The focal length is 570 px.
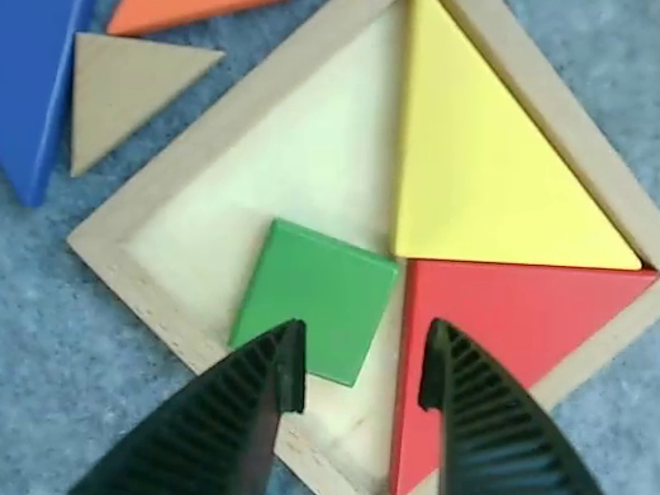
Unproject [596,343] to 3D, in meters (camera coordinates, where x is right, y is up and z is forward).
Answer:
(0.072, -0.026, 0.155)

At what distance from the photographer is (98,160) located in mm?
140

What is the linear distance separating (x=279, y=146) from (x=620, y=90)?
9.2 cm

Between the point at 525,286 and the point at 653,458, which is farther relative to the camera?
the point at 653,458

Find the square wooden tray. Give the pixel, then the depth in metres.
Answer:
[256, 108], 0.139 metres

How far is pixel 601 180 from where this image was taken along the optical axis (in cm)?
14.7

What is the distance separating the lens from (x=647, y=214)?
0.15 metres

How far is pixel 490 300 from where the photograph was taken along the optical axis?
0.494ft

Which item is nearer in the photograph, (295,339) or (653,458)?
(295,339)

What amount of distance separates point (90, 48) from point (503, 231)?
0.11 metres

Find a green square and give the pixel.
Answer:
(318,299)

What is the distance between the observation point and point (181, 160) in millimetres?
140

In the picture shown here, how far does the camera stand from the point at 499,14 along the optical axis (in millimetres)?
139

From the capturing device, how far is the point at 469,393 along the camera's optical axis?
0.10 metres

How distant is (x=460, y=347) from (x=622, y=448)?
0.309 ft

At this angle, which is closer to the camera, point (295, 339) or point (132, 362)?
point (295, 339)

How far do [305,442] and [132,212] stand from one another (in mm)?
75

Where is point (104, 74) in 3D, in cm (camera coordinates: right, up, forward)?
(-5.2, 4.0, 13.3)

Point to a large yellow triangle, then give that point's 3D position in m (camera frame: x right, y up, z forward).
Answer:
(482, 169), at (0.039, 0.020, 0.145)

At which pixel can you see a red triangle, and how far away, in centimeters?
(494,332), 15.2 centimeters

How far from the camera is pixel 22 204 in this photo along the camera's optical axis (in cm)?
13.8
